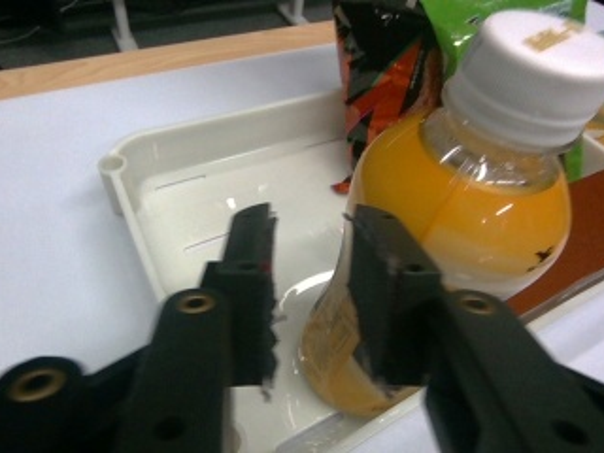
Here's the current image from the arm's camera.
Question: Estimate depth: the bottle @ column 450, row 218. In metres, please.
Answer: About 0.104 metres from the camera.

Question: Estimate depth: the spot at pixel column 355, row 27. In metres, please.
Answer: About 0.253 metres from the camera.

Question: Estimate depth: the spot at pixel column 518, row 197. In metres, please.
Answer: About 0.103 metres from the camera.

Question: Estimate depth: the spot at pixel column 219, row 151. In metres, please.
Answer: About 0.285 metres from the camera.

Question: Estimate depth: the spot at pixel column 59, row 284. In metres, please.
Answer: About 0.217 metres from the camera.

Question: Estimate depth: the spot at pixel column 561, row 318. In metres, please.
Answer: About 0.245 metres from the camera.

